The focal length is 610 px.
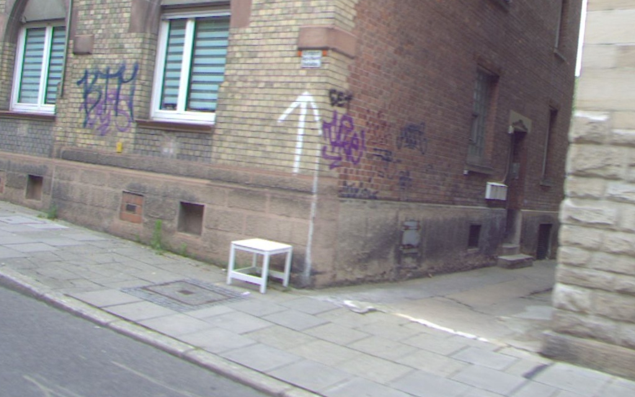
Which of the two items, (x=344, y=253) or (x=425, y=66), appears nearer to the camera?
(x=344, y=253)

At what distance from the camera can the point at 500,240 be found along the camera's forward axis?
40.8 feet

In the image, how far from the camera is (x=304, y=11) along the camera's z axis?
300 inches

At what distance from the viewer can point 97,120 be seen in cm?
1006

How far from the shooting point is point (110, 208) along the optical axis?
381 inches

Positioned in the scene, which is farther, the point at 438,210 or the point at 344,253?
the point at 438,210

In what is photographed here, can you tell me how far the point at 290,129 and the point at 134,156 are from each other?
2968mm

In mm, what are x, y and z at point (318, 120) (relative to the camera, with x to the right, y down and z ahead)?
(27, -915, 7438)

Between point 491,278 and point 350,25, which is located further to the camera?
point 491,278

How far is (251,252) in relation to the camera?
7286mm

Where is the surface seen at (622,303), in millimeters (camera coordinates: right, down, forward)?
(2708, 904, 5200)

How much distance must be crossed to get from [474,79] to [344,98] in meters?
4.04

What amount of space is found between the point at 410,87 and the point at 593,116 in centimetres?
384

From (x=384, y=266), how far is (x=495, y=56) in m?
5.12

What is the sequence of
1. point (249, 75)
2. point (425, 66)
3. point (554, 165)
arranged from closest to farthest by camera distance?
point (249, 75), point (425, 66), point (554, 165)

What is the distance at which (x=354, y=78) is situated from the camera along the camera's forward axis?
307 inches

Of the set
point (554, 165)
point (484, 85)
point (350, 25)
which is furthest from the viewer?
point (554, 165)

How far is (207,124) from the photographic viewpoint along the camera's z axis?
899 cm

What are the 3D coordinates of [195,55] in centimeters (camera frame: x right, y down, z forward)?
(-212, -244, 1105)

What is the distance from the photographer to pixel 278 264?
762 cm

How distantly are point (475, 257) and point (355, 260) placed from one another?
4.16m

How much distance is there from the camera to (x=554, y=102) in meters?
14.8

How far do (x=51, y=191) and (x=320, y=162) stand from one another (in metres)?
5.69
